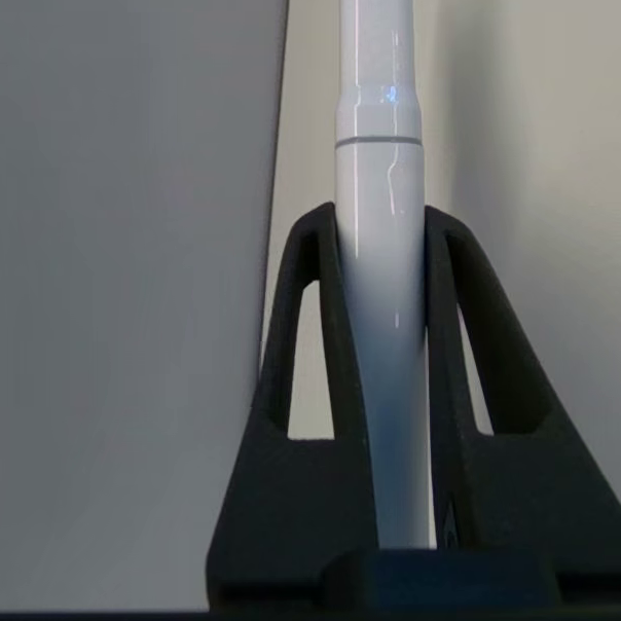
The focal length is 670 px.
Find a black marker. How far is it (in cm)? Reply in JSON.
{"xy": [378, 221], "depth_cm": 11.0}
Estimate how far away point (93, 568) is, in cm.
21.4
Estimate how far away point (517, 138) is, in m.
0.161
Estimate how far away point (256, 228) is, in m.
0.225
